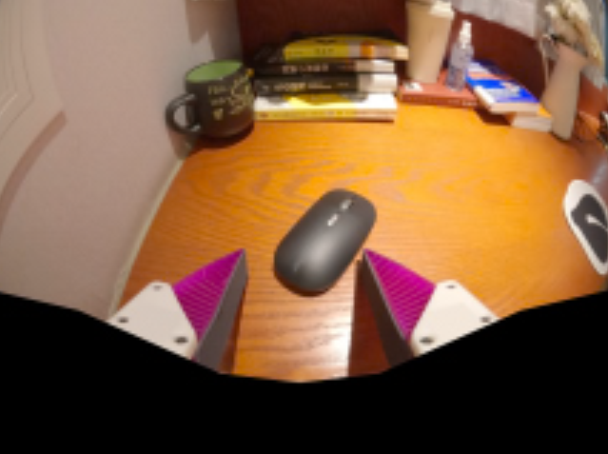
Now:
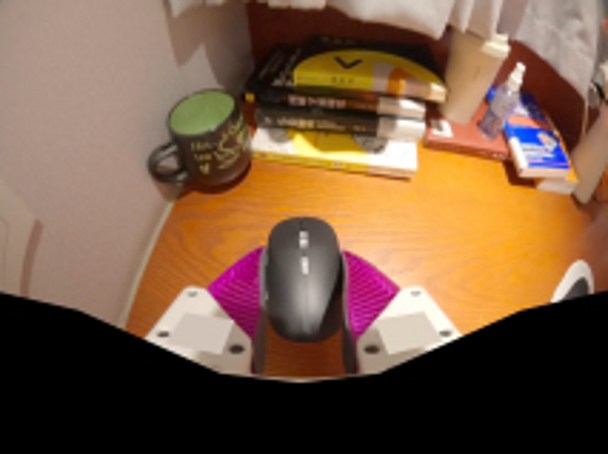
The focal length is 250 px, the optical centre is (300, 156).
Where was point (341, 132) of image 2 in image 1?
[328, 91]
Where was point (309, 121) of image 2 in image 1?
[301, 83]
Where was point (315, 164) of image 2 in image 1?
[310, 116]
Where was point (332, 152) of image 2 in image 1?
[324, 104]
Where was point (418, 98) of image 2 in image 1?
[387, 58]
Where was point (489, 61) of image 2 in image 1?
[438, 22]
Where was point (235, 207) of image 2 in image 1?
[243, 154]
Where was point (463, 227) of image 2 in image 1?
[450, 149]
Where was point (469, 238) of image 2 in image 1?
[458, 156]
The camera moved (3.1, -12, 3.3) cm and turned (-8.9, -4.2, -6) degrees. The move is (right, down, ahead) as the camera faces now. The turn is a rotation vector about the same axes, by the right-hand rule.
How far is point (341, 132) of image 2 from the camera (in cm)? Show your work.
Same point in image 1: (328, 91)
Lens distortion: small
Corrected for the turn = (328, 91) rotated by (8.9, 4.2, 6) degrees = (358, 51)
Parallax in y = 51 - 132 = -81 px
Pixels from centre = 51 - 156 = -105 px
Depth = (focal length × move down - pixels from centre × move ahead) / parallax = (250 × (-12) - (-105) × 3.3) / (-81) = (-3000 - (-346.5)) / (-81) = -2653.5 / (-81) = 32.8 cm
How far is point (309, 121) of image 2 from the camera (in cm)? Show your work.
Same point in image 1: (301, 83)
Lens distortion: small
Corrected for the turn = (301, 83) rotated by (8.9, 4.2, 6) degrees = (330, 40)
Parallax in y = 40 - 121 = -81 px
Pixels from centre = 40 - 156 = -116 px
Depth = (focal length × move down - pixels from centre × move ahead) / parallax = (250 × (-12) - (-116) × 3.3) / (-81) = (-3000 - (-382.8)) / (-81) = -2617.2 / (-81) = 32.3 cm
